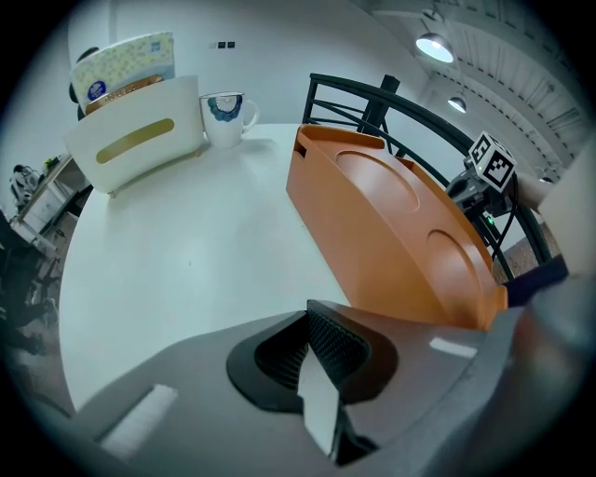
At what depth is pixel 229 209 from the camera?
152 mm

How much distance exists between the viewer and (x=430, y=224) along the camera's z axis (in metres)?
0.090

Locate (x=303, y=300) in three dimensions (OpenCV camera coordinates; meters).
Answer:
(0.003, 0.057, 0.117)

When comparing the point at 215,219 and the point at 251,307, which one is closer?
the point at 251,307

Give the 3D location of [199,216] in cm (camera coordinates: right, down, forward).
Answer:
(-11.4, -2.2, 14.0)

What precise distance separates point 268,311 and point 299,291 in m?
0.032

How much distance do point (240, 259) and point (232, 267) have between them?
0.011m

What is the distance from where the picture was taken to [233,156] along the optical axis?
0.687ft

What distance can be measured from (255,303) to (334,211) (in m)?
0.099

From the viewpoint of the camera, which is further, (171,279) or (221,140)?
(221,140)

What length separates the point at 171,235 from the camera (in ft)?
0.398

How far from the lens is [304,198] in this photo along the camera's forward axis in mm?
140

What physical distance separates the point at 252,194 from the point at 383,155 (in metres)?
0.169

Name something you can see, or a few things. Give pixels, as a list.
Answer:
- lid (399, 224)

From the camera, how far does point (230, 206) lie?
15.5 centimetres

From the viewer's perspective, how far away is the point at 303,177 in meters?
0.129

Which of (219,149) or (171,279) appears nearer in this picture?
(171,279)

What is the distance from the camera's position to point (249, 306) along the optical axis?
0.350 ft
